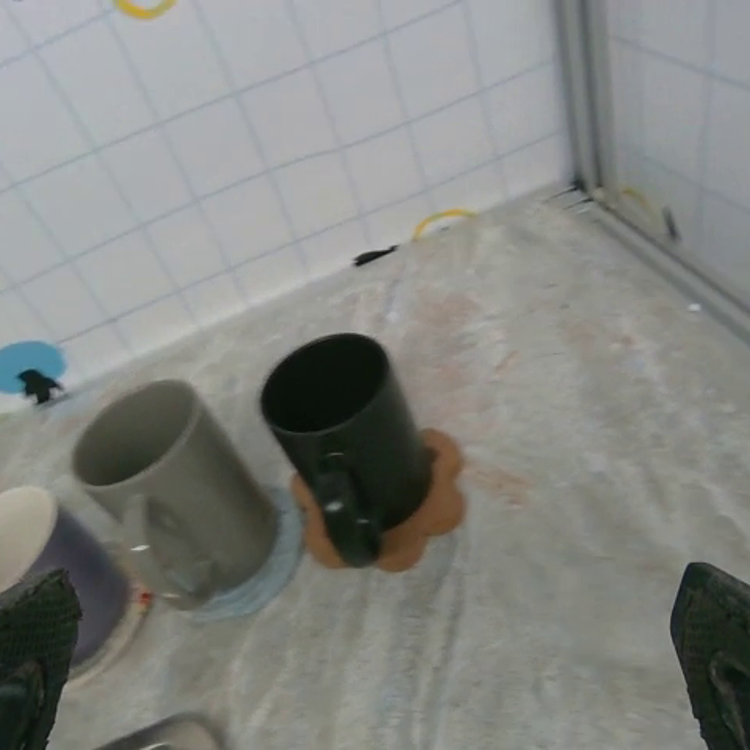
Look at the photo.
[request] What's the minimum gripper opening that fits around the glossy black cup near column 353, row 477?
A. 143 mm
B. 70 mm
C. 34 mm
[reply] B
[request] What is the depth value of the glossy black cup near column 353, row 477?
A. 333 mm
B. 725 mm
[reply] A
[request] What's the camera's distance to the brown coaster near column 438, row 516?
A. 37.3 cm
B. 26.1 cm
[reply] A
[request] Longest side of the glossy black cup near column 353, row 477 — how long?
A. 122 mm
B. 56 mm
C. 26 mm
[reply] A
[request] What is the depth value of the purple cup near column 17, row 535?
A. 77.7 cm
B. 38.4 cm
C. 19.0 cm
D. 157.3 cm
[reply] B
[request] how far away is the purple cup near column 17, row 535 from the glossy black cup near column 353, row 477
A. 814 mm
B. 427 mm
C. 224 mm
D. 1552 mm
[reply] C
